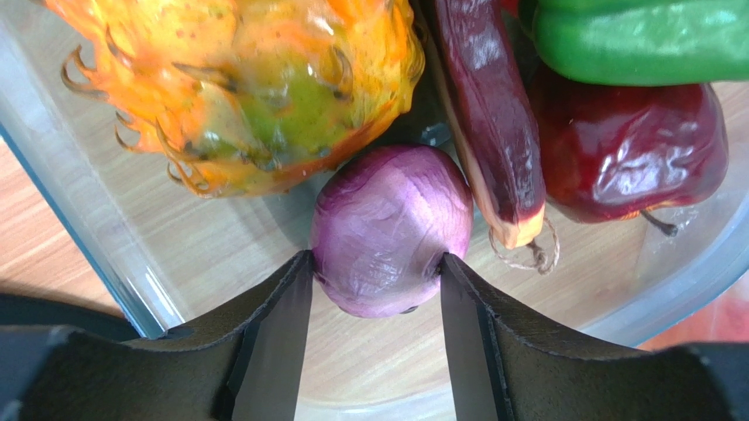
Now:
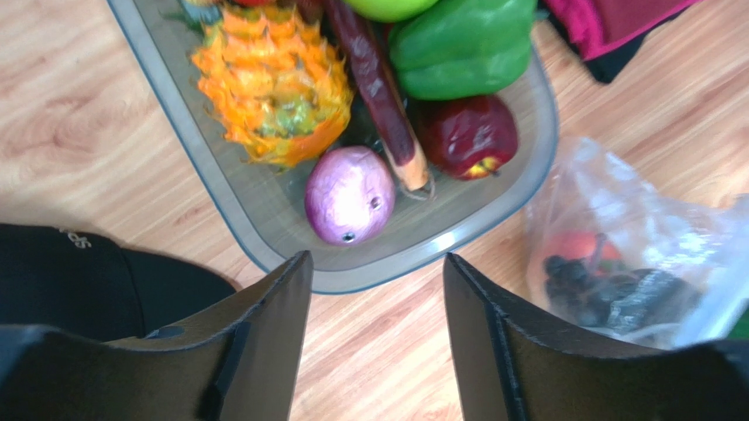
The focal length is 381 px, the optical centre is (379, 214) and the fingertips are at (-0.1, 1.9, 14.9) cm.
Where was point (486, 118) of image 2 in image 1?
[691, 130]
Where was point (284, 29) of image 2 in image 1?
out of view
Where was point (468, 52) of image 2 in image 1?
out of view
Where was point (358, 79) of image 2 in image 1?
[447, 22]
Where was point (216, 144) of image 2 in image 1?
[102, 141]
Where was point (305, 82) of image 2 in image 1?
[322, 26]
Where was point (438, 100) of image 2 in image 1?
[606, 84]
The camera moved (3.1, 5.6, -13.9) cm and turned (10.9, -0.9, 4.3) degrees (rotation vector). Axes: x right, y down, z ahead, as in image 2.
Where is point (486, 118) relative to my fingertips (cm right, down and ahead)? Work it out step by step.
Match in image 1: (691, 130)
Lens distortion: small
With the camera's turn undone = (691, 130) rotated by (-10.9, 0.9, -4.3) degrees = (687, 180)
Disparity in x = 687 - 486 = 201 px
Pixels from centre = 687 - 379 = 308 px
Depth = (focal length * move right - pixels from centre * move ahead) / disparity = (381 * 3.1 - 308 * (-13.9)) / 201 = (1181.1 - (-4281.2)) / 201 = 5462.3 / 201 = 27.2 cm
Right of the camera = (x - centre x) * depth / focal length = (486 - 379) * 27.2 / 381 = 7.6 cm
Down from the camera = (y - centre y) * depth / focal length = (118 - 214) * 27.2 / 381 = -6.9 cm
From the fingertips = (right, down, depth) - fingertips = (7.6, -6.9, 27.2) - (-0.1, 1.9, 14.9) = (7.7, -8.8, 12.3) cm
Between the fingers? no
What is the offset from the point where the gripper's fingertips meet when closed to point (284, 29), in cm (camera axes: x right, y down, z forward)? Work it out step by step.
Match in image 1: out of view, so can't triangulate
Estimated depth: about 23.3 cm
Right of the camera = (x - centre x) * depth / focal length = (284 - 379) * 23.3 / 381 = -5.8 cm
Down from the camera = (y - centre y) * depth / focal length = (29 - 214) * 23.3 / 381 = -11.3 cm
From the fingertips = (right, down, depth) - fingertips = (-5.8, -11.3, 23.3) - (-0.1, 1.9, 14.9) = (-5.7, -13.2, 8.4) cm
Between the fingers? no
